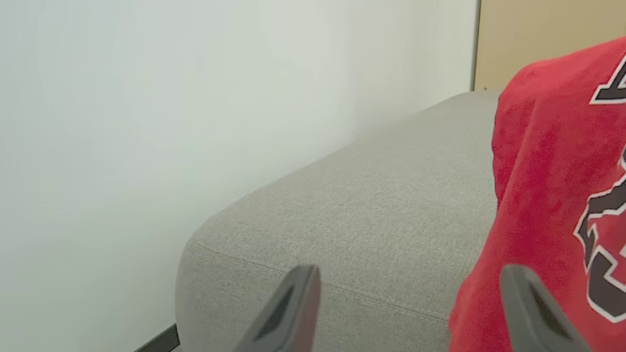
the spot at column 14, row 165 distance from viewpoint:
68.4 cm
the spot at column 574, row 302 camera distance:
23.0 cm
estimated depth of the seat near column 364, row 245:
50.1 cm
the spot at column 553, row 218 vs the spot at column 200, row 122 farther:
the spot at column 200, row 122
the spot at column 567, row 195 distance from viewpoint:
25.5 cm
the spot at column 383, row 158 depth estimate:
71.7 cm
